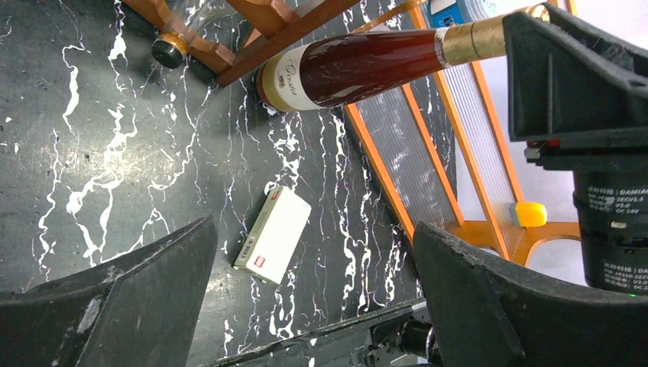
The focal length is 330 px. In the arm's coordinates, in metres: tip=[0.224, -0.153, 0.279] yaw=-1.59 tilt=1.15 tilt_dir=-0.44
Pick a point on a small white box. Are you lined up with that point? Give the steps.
Small white box: at (264, 258)
Going straight down, the gripper lands at: (146, 224)
Gap right in the picture ≈ 0.123 m
Gap up in the picture ≈ -0.040 m
Picture right, in the arm's axes = (cos(yaw), sin(yaw)) = (cos(-1.59), sin(-1.59)) = (-0.019, -1.000)
Picture up, in the arm's axes = (-sin(yaw), cos(yaw)) = (1.000, -0.019)
Move = gap right * picture right + gap up * picture up = 0.123 * (-0.019, -1.000) + (-0.040) * (1.000, -0.019) = (-0.042, -0.122) m
Goal = tip + move = (0.224, -0.153) + (-0.042, -0.122) = (0.182, -0.275) m
Distance to move = sqrt((-0.042)^2 + (-0.122)^2) = 0.129 m
Lined up (within 0.02 m)? 0.129 >= 0.02, so no
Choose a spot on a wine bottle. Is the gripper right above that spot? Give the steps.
Wine bottle: at (334, 72)
Going straight down, the gripper lands at: (146, 224)
Gap right in the picture ≈ 0.137 m
Gap up in the picture ≈ 0.160 m
Picture right, in the arm's axes = (cos(yaw), sin(yaw)) = (cos(-1.59), sin(-1.59)) = (-0.019, -1.000)
Picture up, in the arm's axes = (-sin(yaw), cos(yaw)) = (1.000, -0.019)
Move = gap right * picture right + gap up * picture up = 0.137 * (-0.019, -1.000) + 0.160 * (1.000, -0.019) = (0.157, -0.140) m
Goal = tip + move = (0.224, -0.153) + (0.157, -0.140) = (0.381, -0.293) m
Distance to move = sqrt(0.157^2 + (-0.140)^2) = 0.210 m
Lined up (within 0.02 m)? 0.210 >= 0.02, so no
